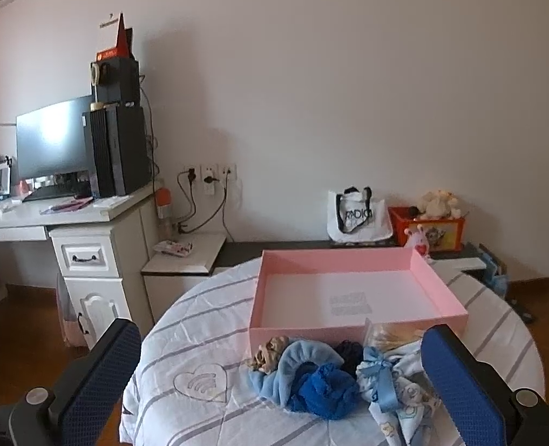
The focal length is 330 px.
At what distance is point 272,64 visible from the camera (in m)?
1.95

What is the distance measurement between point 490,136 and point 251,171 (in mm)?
1663

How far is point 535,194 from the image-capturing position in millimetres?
2096

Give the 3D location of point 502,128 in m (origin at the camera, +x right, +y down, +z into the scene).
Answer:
(1.589, -0.671, 1.977)

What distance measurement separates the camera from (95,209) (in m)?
1.56

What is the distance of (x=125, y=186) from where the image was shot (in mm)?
1770

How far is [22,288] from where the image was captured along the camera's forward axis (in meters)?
2.56

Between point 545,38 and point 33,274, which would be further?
point 33,274

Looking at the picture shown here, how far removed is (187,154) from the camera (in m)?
2.12

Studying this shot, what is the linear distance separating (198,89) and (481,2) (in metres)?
2.04

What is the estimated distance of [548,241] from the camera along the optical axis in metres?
2.20

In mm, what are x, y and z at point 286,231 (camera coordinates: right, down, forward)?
(76, 54, 2226)

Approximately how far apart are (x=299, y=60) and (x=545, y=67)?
1880 millimetres

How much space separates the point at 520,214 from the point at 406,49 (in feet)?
4.88

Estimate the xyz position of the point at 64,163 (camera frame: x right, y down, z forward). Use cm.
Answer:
(-141.0, -40.1, 199.9)

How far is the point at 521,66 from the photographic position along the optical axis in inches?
71.88

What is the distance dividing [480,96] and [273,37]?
142.2 cm

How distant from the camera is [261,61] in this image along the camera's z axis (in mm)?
1947

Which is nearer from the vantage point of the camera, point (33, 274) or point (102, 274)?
point (102, 274)

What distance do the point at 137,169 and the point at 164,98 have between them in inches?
19.71
